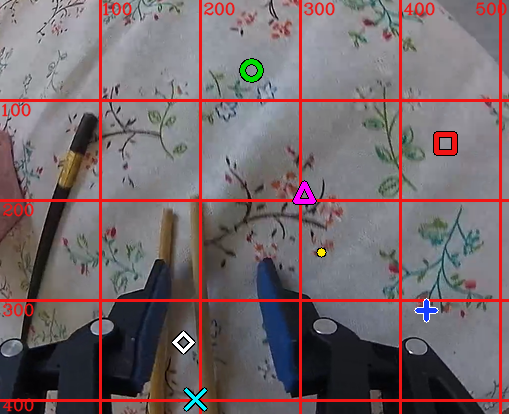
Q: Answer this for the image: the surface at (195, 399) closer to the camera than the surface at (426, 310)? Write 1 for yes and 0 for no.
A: 0
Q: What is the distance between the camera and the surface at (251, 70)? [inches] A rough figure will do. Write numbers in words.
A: Five inches
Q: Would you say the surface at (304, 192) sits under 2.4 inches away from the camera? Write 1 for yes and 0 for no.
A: 0
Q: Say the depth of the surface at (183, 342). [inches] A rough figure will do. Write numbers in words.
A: Five inches
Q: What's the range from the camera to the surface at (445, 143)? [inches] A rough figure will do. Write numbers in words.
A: Four inches
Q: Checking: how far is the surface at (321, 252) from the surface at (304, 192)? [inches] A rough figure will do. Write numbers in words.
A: One inch
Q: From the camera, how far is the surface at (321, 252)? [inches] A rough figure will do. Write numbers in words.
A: Five inches
